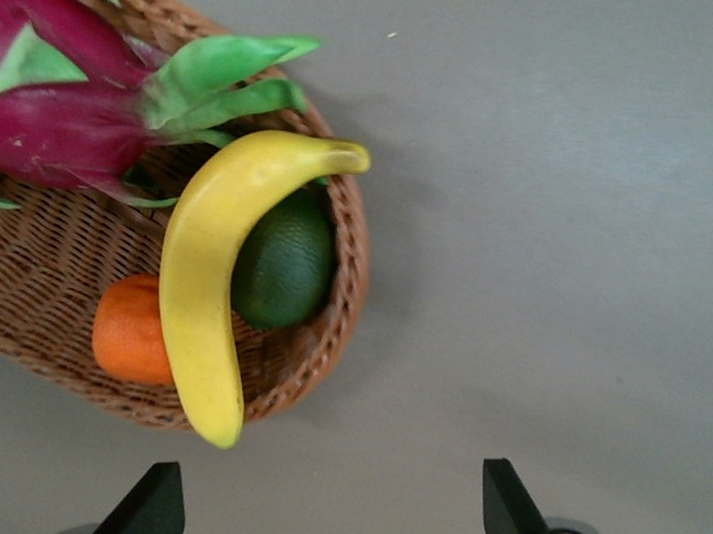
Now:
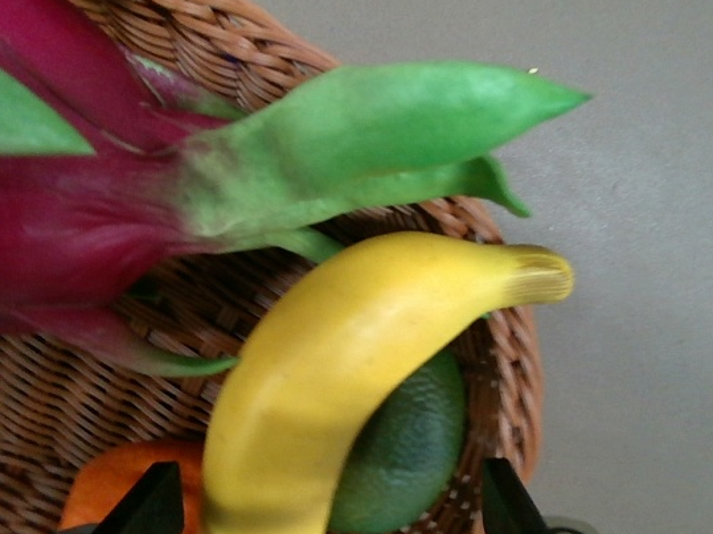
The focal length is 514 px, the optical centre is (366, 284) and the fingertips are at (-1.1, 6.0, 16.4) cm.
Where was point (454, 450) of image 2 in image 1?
[316, 271]
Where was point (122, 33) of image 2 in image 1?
[126, 25]
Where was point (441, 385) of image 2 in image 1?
[306, 229]
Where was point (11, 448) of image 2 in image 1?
[74, 287]
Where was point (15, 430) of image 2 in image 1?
[76, 276]
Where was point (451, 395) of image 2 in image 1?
[313, 236]
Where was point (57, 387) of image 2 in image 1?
[99, 248]
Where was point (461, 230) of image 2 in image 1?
[308, 133]
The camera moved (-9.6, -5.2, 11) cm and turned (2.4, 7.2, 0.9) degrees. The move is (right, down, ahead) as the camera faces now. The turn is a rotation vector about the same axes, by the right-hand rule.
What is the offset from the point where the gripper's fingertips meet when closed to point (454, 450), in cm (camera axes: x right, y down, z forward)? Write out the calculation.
In image 1: (316, 271)
Lens distortion: small
With the camera's turn undone = (316, 271) rotated by (-2.4, -7.2, -0.9) degrees = (250, 294)
Parallax in x = 250 - 454 = -204 px
Pixels from centre = 250 - 366 = -116 px
Depth = (focal length * move right - pixels from centre * move ahead) / parallax = (514 * (-9.6) - (-116) * 11) / (-204) = (-4934.4 - (-1276)) / (-204) = -3658.4 / (-204) = 17.9 cm
Right of the camera = (x - centre x) * depth / focal length = (454 - 366) * 17.9 / 514 = 3.1 cm
Down from the camera = (y - centre y) * depth / focal length = (450 - 284) * 17.9 / 514 = 5.8 cm
Offset = (right, down, depth) - fingertips = (3.1, 5.8, 17.9) - (-1.1, 6.0, 16.4) = (4.2, -0.2, 1.5) cm
Is that point where the fingertips would close? maybe
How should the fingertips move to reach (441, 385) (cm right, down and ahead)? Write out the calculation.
In image 1: (306, 229)
Lens distortion: small
With the camera's turn undone = (306, 229) rotated by (-2.4, -7.2, -0.9) degrees = (239, 251)
Parallax in x = 239 - 441 = -202 px
Pixels from centre = 239 - 366 = -127 px
Depth = (focal length * move right - pixels from centre * move ahead) / parallax = (514 * (-9.6) - (-127) * 11) / (-202) = (-4934.4 - (-1397)) / (-202) = -3537.4 / (-202) = 17.5 cm
Right of the camera = (x - centre x) * depth / focal length = (441 - 366) * 17.5 / 514 = 2.6 cm
Down from the camera = (y - centre y) * depth / focal length = (385 - 284) * 17.5 / 514 = 3.4 cm
Offset = (right, down, depth) - fingertips = (2.6, 3.4, 17.5) - (-1.1, 6.0, 16.4) = (3.7, -2.6, 1.1) cm
Is that point where the fingertips would close? no
